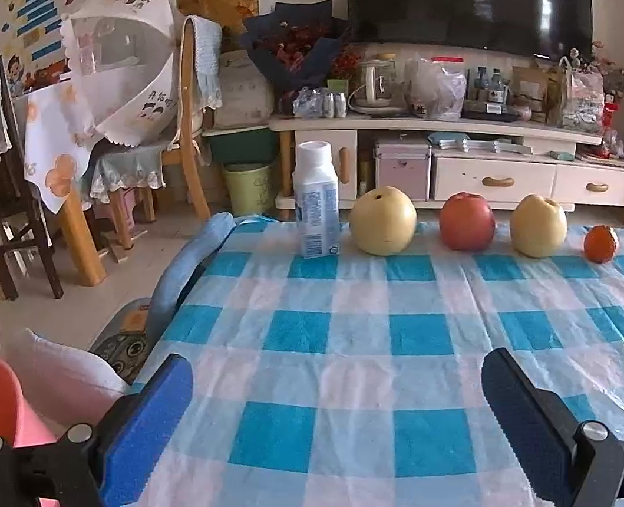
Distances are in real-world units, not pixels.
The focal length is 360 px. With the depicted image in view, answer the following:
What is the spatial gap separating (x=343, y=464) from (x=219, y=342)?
16.4 centimetres

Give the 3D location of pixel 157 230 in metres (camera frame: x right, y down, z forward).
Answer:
(-0.737, -0.107, 1.615)

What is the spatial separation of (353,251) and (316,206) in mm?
80

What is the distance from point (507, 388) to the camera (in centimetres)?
8.8

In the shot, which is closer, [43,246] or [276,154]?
[43,246]

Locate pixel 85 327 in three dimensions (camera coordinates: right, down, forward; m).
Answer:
(-0.772, 0.247, 1.037)

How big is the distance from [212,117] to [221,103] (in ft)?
0.280

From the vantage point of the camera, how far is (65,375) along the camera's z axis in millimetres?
276

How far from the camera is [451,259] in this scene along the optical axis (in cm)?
41.6

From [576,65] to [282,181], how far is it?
1.466 meters

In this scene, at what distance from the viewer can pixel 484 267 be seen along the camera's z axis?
394 millimetres

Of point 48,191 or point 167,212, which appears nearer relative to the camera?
point 48,191

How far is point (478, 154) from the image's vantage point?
4.285 ft

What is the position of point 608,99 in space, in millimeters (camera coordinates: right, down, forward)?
(1378, -735, 1152)

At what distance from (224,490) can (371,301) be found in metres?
0.230

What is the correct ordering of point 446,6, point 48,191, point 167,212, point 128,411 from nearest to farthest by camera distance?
1. point 128,411
2. point 48,191
3. point 446,6
4. point 167,212

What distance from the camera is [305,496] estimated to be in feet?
0.624

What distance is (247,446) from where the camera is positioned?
0.225 metres

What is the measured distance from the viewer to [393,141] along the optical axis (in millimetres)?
1345

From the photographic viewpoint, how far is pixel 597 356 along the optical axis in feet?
0.819

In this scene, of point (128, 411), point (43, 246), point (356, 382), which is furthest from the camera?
point (43, 246)

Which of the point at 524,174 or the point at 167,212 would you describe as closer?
the point at 524,174

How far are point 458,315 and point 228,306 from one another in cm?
23.1
